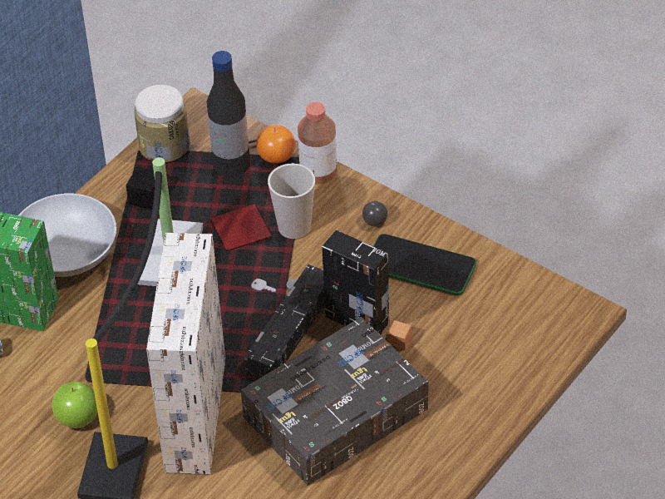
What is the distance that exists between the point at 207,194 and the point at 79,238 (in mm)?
216

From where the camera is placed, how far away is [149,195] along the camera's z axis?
11.269ft

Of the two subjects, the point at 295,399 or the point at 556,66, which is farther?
the point at 556,66

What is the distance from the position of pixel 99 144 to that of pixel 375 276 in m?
0.956

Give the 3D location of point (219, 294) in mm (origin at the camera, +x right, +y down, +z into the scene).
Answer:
(-171, 69, 3338)

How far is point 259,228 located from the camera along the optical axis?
134.76 inches

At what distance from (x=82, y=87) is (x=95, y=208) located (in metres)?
0.466

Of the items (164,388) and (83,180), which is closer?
(164,388)

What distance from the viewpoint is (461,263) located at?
3358mm

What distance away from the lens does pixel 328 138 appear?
342.3cm

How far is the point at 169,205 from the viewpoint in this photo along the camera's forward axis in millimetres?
3302

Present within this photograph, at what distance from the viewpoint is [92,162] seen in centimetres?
396.8

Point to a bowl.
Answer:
(75, 231)

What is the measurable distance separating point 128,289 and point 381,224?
0.483 metres

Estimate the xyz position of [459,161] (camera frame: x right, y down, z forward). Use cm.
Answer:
(27.1, -18.7, 469.0)

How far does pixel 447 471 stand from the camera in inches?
122.34

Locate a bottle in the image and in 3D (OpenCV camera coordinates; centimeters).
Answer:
[227,120], at (-16.3, -20.1, 341.1)

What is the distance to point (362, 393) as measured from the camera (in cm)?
312.2

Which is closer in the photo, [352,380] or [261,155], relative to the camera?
[352,380]
